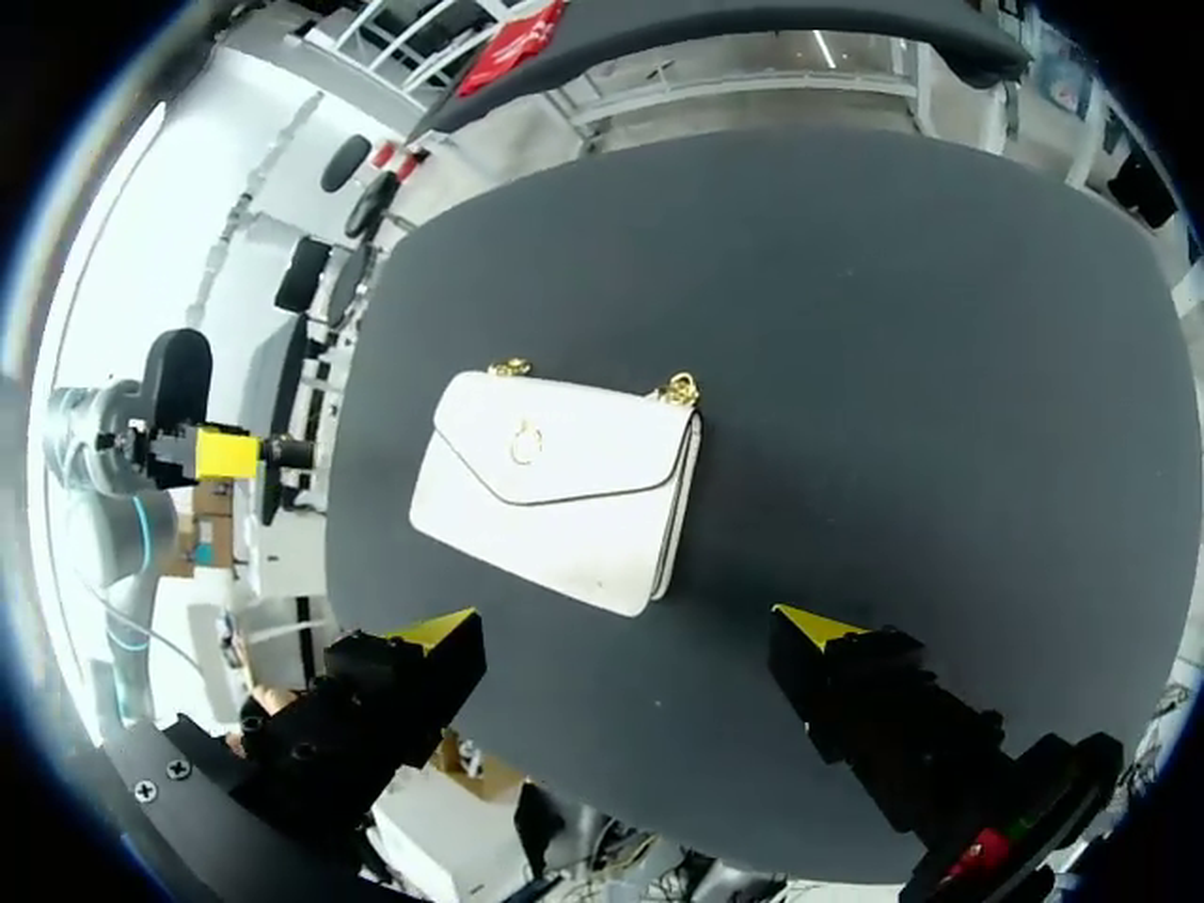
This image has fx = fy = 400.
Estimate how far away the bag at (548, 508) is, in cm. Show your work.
Real size ~ 13.1 cm
Endpoints: (530, 579), (581, 386)
Size in the image = sqrt((581 - 530)**2 + (579 - 386)**2) = 200 px
Depth = focal length * real size / size in the image = 400 * 13.1 / 200 = 26.2 cm
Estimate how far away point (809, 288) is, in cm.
25.2
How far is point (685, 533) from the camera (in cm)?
27.4
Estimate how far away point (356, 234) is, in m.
1.077
